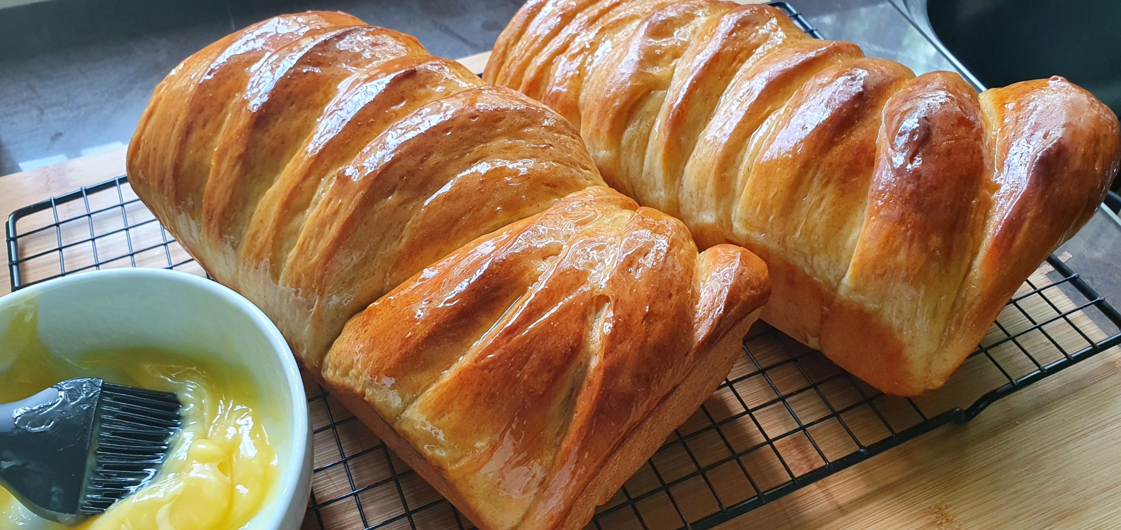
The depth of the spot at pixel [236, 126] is 32.6 cm.
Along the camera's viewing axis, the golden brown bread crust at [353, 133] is 31.7 cm out.
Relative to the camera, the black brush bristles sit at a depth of 27.9 cm.
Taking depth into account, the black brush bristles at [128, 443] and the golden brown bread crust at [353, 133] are 11.4 cm apart.
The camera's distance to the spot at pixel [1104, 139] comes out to 31.6 cm.
